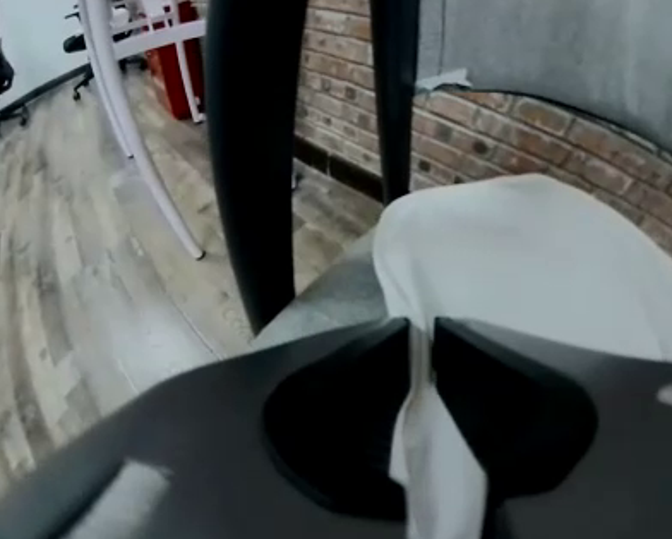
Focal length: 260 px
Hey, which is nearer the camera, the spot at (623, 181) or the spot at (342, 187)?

The spot at (623, 181)

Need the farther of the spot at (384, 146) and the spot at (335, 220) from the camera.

The spot at (335, 220)

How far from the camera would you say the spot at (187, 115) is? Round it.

Approx. 113 centimeters

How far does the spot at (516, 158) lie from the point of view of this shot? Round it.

Approx. 41 centimeters

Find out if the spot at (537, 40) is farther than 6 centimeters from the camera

Yes

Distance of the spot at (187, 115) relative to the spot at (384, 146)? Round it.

Approx. 139 centimeters

